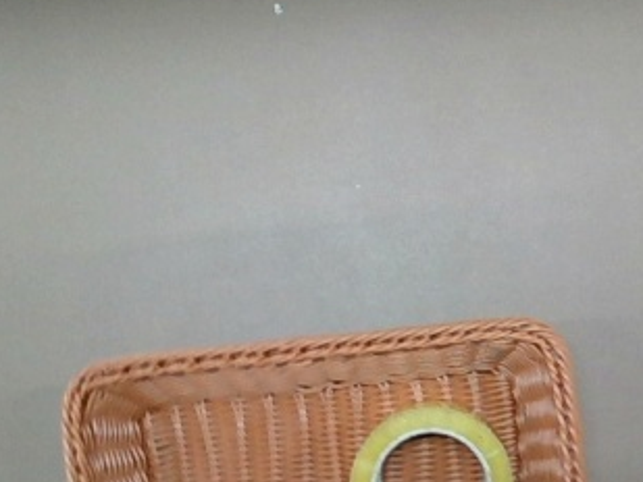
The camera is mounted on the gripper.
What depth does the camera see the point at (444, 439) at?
Estimated at 0.581 m.
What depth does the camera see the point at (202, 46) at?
Estimated at 0.640 m.
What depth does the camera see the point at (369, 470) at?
Estimated at 0.546 m.
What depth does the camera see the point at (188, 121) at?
Estimated at 0.634 m.
